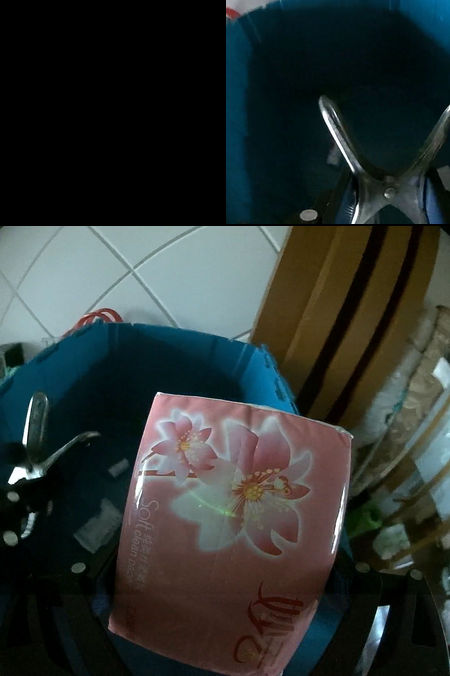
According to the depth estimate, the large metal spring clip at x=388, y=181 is eleven centimetres from the camera.
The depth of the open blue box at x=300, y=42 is fifty centimetres.
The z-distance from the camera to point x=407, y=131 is forty-six centimetres.
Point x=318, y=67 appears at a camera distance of fifty-four centimetres.
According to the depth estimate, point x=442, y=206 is eight centimetres from the camera.
